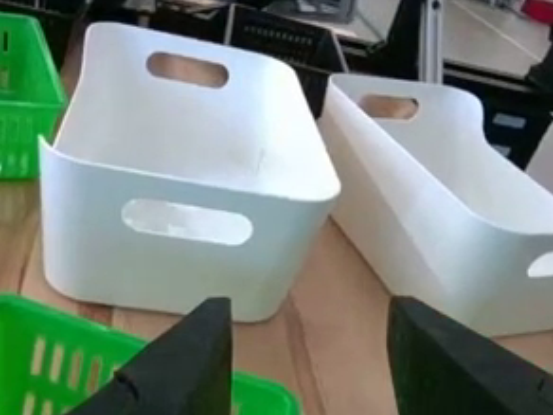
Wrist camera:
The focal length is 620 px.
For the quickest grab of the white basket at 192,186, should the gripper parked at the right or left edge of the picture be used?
left
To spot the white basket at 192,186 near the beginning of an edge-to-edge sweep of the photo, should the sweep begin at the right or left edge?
left
